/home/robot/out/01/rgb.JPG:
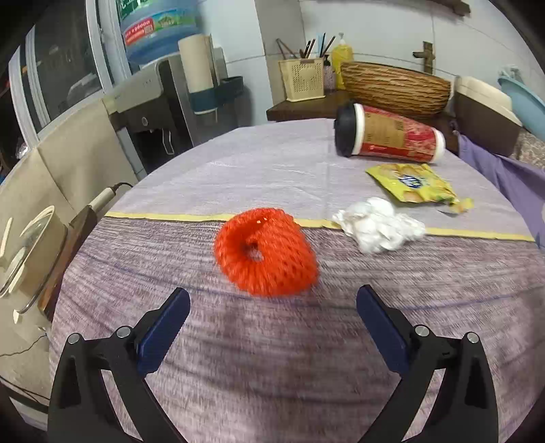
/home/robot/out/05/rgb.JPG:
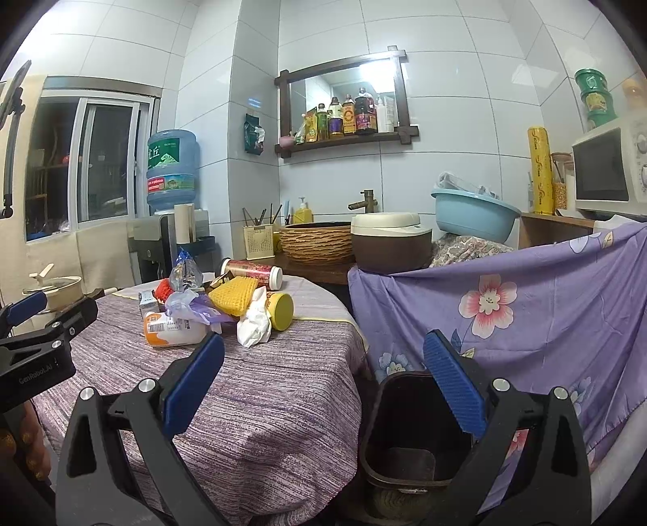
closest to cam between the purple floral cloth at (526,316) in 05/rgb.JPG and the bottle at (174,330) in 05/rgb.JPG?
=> the bottle
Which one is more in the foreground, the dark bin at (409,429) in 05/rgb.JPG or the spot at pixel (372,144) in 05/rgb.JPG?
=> the dark bin at (409,429) in 05/rgb.JPG
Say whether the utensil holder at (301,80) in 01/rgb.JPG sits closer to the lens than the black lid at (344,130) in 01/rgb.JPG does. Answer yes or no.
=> no
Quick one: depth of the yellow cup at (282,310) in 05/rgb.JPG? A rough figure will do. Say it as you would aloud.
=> forty-four centimetres
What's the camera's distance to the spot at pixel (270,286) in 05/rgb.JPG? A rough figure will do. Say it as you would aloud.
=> sixty-five centimetres
